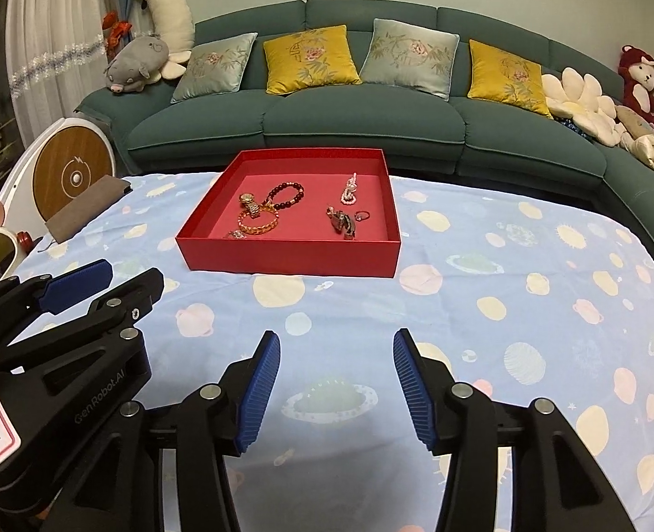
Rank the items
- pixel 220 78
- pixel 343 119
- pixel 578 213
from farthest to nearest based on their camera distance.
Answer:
pixel 220 78 → pixel 343 119 → pixel 578 213

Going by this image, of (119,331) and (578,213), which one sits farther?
(578,213)

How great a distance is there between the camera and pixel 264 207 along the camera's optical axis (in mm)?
399

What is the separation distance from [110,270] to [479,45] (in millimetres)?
1622

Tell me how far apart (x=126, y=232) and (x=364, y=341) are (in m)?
0.401

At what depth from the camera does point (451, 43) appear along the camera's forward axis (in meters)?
0.948

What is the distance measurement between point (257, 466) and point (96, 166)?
4.414ft

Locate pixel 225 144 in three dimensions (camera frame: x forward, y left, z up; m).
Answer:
(0.959, 0.381, 0.449)

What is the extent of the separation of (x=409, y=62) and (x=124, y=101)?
1325 millimetres

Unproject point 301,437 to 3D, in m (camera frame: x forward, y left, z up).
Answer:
(0.189, 0.020, -0.128)

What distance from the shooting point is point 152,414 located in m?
0.067

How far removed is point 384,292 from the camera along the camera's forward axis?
28.8cm

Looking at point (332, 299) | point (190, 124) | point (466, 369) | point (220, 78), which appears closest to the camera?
point (466, 369)

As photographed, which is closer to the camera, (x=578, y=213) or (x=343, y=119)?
(x=578, y=213)

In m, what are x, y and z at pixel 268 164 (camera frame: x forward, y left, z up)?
(0.465, 0.101, 0.173)

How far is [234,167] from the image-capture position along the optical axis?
428 mm

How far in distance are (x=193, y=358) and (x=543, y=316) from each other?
36.0 centimetres

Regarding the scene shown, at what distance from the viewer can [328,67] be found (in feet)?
3.448

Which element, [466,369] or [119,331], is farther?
[466,369]

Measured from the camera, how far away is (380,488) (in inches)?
6.16

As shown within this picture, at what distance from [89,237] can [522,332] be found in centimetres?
64.4

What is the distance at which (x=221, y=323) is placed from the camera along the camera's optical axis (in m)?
0.267

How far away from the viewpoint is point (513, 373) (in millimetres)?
209
